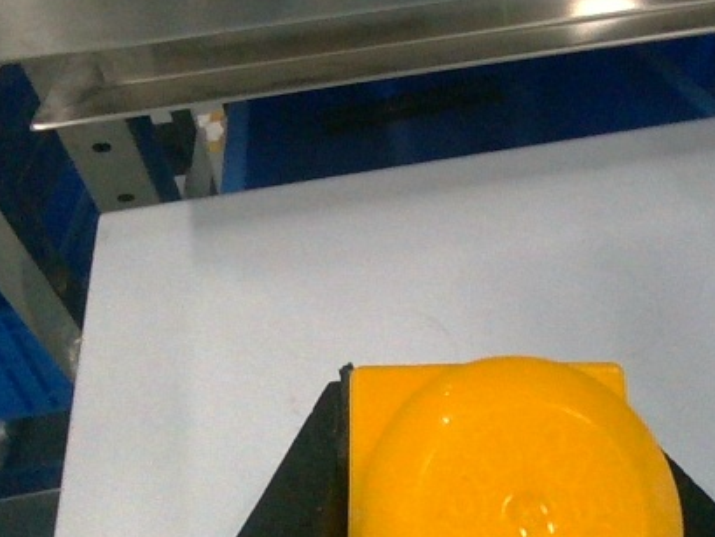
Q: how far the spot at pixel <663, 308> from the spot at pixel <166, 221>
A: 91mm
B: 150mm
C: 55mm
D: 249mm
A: D
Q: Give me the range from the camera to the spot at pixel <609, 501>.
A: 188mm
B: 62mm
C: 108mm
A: B
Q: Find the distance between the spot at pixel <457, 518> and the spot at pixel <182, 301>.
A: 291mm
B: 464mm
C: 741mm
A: A
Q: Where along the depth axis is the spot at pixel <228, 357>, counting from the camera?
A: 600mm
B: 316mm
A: B
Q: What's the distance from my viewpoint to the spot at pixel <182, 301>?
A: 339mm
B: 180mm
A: A
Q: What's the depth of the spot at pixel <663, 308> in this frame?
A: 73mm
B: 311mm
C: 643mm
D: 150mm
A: B
